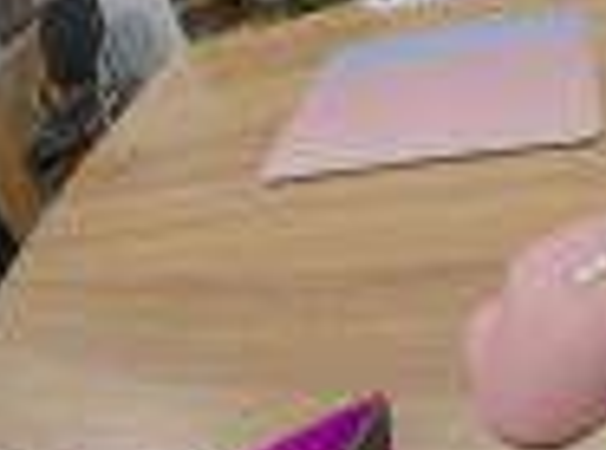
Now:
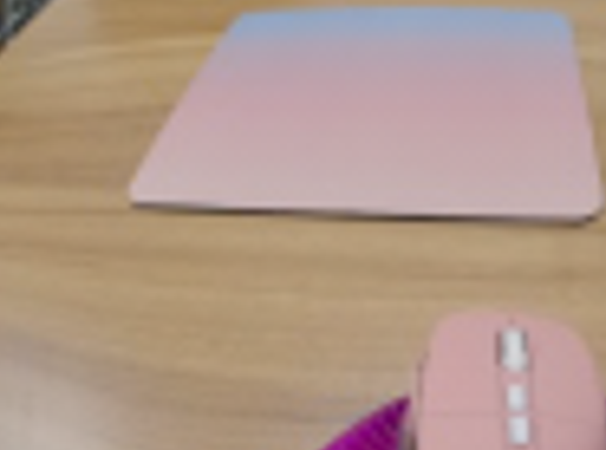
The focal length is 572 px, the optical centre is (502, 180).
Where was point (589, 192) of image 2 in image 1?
[593, 120]
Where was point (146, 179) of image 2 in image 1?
[274, 165]
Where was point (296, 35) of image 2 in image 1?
[376, 58]
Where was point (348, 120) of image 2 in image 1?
[419, 106]
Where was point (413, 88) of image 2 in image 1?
[465, 78]
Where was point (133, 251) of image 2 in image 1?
[268, 209]
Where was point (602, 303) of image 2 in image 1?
[601, 189]
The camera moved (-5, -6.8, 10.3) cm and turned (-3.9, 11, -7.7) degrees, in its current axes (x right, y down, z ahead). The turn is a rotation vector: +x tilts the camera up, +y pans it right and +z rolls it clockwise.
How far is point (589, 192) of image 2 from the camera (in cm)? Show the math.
In image 1: (593, 120)
Lens distortion: small
Without the rotation = (593, 120) rotated by (3.9, -11, 7.7) degrees = (493, 87)
Disparity in y = 87 - 192 = -105 px
Pixels from centre = 87 - 180 = -93 px
Depth = (focal length * move down - pixels from centre * move ahead) / disparity = (572 * (-6.8) - (-93) * 10.3) / (-105) = (-3889.6 - (-957.9)) / (-105) = -2931.7 / (-105) = 27.9 cm
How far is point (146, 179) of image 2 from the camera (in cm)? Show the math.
In image 1: (274, 165)
Lens distortion: too large to triangulate
Depth by eye ~ 28.0 cm
